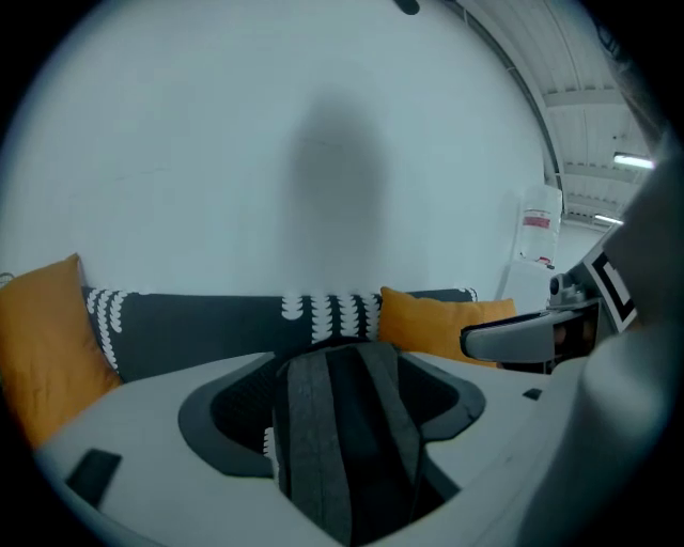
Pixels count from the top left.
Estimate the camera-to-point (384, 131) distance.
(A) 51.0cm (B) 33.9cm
B
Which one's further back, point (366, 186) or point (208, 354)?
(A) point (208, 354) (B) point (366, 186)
B
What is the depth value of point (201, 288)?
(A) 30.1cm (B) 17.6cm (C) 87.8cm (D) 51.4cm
A
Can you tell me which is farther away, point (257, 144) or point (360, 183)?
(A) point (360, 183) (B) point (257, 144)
A
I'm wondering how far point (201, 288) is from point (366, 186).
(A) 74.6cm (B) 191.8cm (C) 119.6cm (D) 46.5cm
D
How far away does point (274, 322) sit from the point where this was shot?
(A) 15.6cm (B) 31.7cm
B
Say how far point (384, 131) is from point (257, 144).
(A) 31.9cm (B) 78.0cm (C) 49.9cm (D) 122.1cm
A
